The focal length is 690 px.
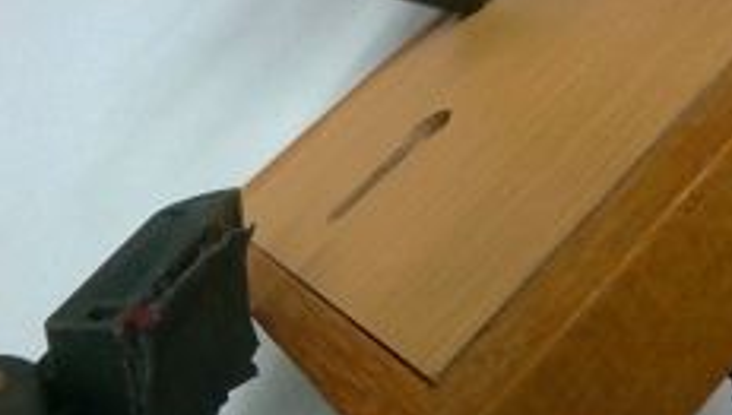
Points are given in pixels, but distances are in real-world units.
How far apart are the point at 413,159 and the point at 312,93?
3.78 inches

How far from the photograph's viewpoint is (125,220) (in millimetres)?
201

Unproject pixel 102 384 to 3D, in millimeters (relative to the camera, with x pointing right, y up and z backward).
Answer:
(-26, -18, -70)

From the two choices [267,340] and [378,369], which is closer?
[378,369]

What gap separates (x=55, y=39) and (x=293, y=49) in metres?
0.109

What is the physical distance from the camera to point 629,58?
0.089 meters

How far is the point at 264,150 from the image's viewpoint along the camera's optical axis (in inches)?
7.85

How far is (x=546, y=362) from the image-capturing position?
0.060 meters

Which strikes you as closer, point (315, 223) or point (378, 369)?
point (378, 369)

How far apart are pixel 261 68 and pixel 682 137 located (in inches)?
6.66

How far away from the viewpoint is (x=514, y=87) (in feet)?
0.353

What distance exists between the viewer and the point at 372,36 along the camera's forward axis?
21.2 centimetres

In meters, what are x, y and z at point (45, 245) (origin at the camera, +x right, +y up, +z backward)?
(-0.092, -0.011, -0.206)

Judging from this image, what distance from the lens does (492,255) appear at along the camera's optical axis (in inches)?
3.01

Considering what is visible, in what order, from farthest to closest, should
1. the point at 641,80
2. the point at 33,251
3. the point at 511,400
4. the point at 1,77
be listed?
the point at 1,77 → the point at 33,251 → the point at 641,80 → the point at 511,400

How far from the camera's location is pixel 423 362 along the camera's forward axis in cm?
7.1

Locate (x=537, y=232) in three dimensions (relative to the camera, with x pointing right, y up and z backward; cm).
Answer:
(1.9, -0.3, -7.4)

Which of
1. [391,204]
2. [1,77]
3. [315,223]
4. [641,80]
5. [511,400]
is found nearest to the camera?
[511,400]

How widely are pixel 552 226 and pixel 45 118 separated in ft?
0.709

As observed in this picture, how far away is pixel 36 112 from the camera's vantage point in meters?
0.247

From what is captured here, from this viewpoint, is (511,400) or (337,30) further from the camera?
(337,30)

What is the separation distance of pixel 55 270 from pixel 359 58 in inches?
4.18

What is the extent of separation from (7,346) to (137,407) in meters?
0.139
